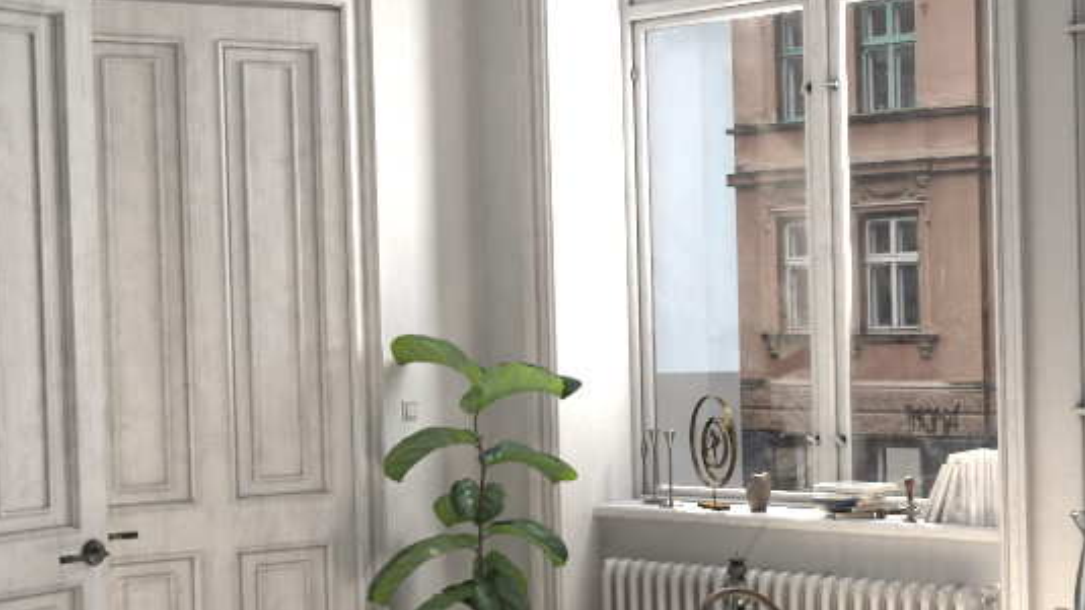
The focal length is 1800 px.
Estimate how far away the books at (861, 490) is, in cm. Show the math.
Edges: (812, 493), (900, 488)
Real size: about 31.3 cm
Apparent size = sqrt((900 - 812)^2 + (493 - 488)^2) = 88 px
Distance = focal length * real size / apparent size = 1800 * 31.3 / 88 = 640.2 cm
